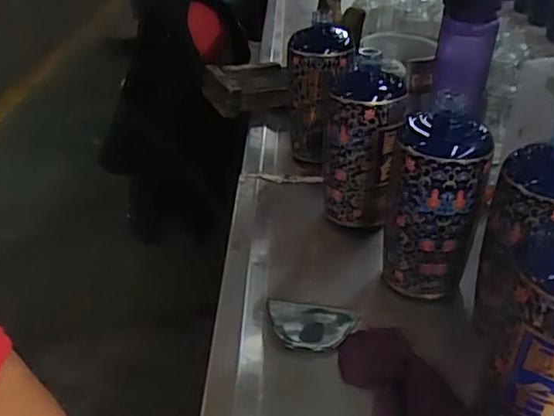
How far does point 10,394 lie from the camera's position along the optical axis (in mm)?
366

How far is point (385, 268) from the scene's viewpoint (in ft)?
1.84

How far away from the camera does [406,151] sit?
19.63 inches

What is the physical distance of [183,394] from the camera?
3.668ft

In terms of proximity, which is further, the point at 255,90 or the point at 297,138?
the point at 255,90

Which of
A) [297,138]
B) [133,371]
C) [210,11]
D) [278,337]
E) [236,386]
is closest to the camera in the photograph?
[278,337]

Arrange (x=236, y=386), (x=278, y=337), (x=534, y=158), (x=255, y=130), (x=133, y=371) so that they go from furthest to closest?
(x=133, y=371)
(x=255, y=130)
(x=236, y=386)
(x=278, y=337)
(x=534, y=158)

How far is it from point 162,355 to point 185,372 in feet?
0.34

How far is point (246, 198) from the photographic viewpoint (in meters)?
0.71

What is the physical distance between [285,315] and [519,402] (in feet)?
0.71

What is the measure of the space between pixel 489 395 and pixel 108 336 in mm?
1162

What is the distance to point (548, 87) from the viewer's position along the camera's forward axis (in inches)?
23.18

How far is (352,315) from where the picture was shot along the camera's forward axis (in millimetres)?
524

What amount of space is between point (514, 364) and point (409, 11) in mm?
831

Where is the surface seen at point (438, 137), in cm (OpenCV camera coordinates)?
(13.2, -5.8, 47.5)

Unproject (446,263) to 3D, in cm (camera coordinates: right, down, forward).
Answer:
(15.1, 4.9, 51.7)

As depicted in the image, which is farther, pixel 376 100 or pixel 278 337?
pixel 376 100

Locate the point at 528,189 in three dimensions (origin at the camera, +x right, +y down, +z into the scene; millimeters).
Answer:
(189, -14, 433)

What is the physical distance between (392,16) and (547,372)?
93.0 centimetres

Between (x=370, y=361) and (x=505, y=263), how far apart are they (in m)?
0.13

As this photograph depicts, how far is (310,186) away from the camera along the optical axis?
74.1 centimetres

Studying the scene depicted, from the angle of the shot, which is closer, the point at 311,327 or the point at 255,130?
the point at 311,327

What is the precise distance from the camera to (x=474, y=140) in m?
0.48
